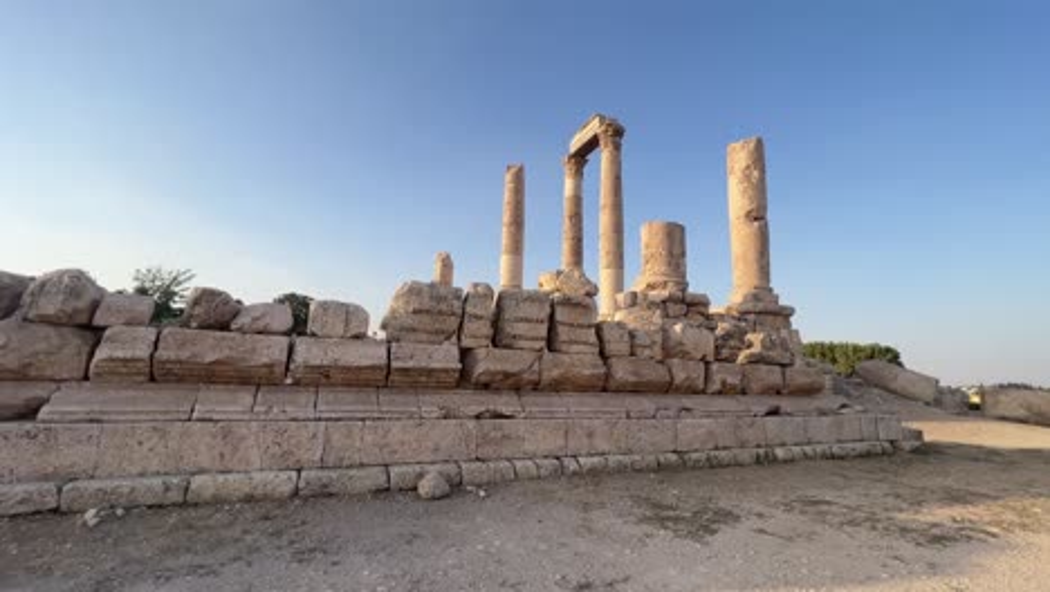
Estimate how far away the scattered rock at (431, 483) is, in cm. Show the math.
Edge pixels: (415, 486), (452, 486)
True size ~ 32.2 cm
Size in the image = 452 - 415 = 37 px
Focal length ~ 530 px
Depth = focal length * true size / size in the image = 530 * 32.2 / 37 = 461.2 cm
